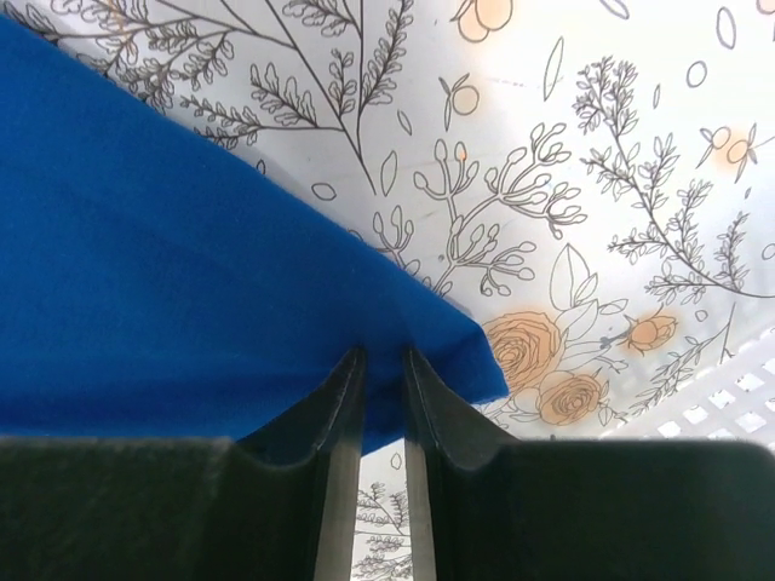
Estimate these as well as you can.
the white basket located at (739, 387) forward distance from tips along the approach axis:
1.9 centimeters
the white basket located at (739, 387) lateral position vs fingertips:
15.2 centimeters to the right
